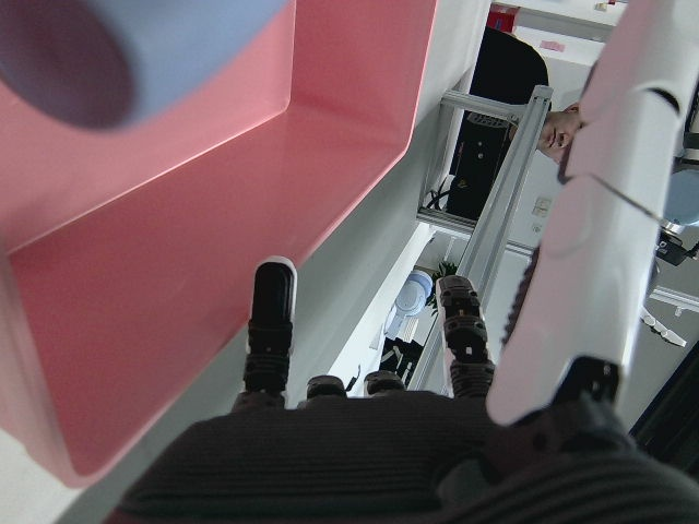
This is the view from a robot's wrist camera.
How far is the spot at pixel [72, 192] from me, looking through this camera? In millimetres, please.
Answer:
The camera is 254 millimetres from the spot at pixel [72, 192].
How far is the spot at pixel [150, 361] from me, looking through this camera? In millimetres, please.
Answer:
The camera is 201 millimetres from the spot at pixel [150, 361].
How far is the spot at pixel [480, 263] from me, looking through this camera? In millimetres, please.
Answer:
The camera is 639 millimetres from the spot at pixel [480, 263].
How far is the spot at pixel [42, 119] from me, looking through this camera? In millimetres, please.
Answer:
The camera is 223 millimetres from the spot at pixel [42, 119].
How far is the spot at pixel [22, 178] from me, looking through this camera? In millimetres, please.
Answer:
The camera is 225 millimetres from the spot at pixel [22, 178].
